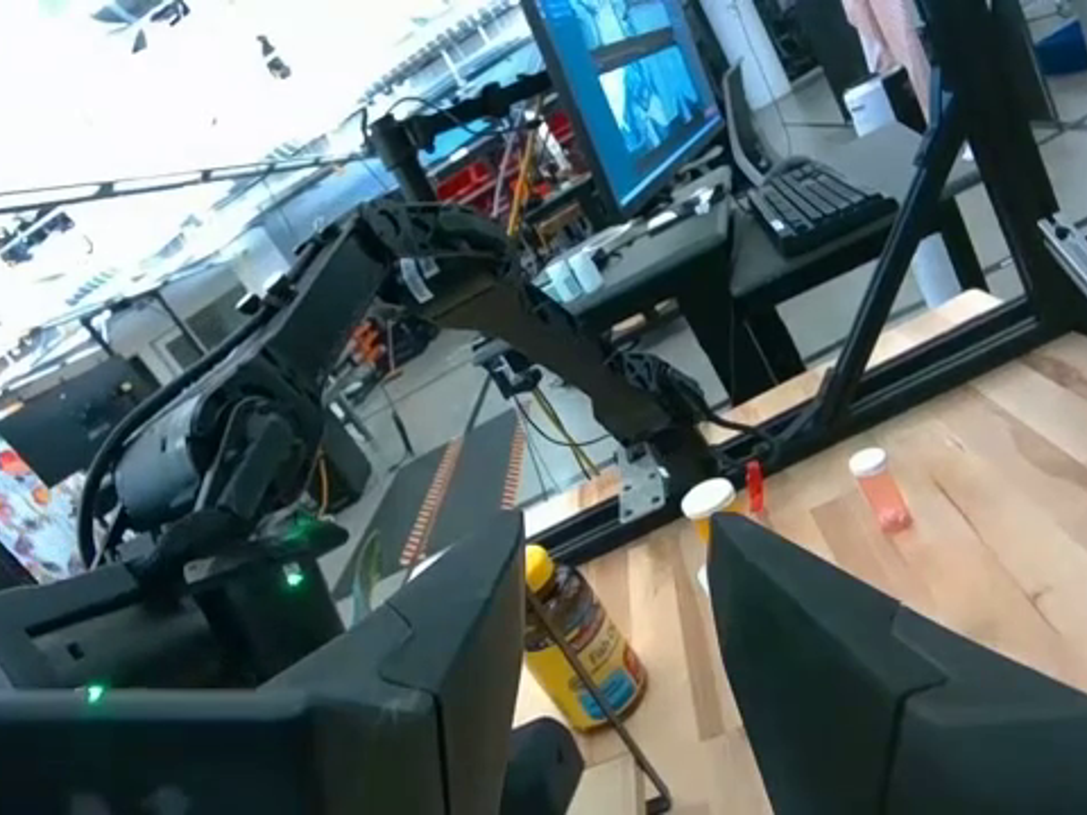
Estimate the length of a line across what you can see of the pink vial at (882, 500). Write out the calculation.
Physical size ≈ 6.5 cm
Endpoints: (864, 452), (894, 530)
Apparent size = √((894 − 864)² + (530 − 452)²) = 84 px
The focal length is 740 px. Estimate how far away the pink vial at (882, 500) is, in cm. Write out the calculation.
Distance from the camera = focal length × physical size ÷ apparent size = 740 × 6.5 ÷ 84 = 57.3 cm
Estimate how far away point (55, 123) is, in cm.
386.6
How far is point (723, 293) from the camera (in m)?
1.121
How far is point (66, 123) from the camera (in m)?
3.897
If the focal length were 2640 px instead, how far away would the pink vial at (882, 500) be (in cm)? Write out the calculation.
Distance from the camera = focal length × physical size ÷ apparent size = 2640 × 6.5 ÷ 84 = 204.3 cm
